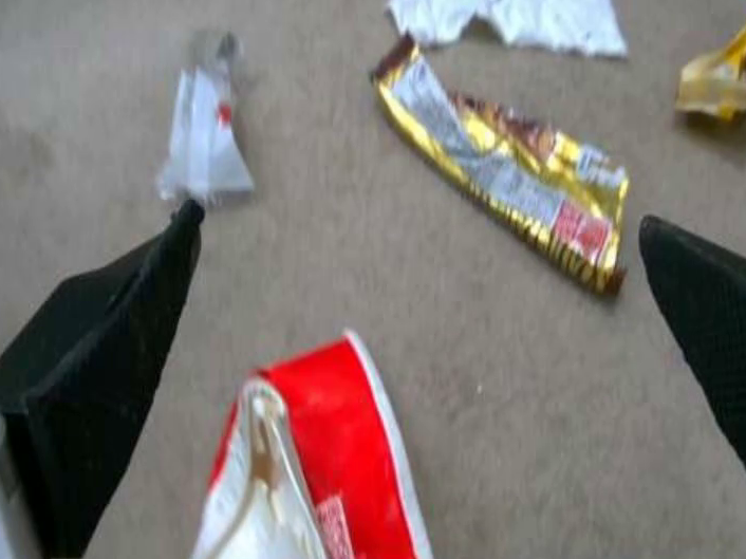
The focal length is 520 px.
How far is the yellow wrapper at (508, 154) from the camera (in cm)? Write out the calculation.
True span ≈ 18.8 cm
Opposite edges: (384, 59), (620, 239)
Span in pixels = sqrt((620 - 384)^2 + (239 - 59)^2) = 297 px
Depth = focal length * true span / span in pixels = 520 * 18.8 / 297 = 32.9 cm
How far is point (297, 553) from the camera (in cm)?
20.1
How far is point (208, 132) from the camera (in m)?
0.32
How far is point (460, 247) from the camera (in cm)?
30.7
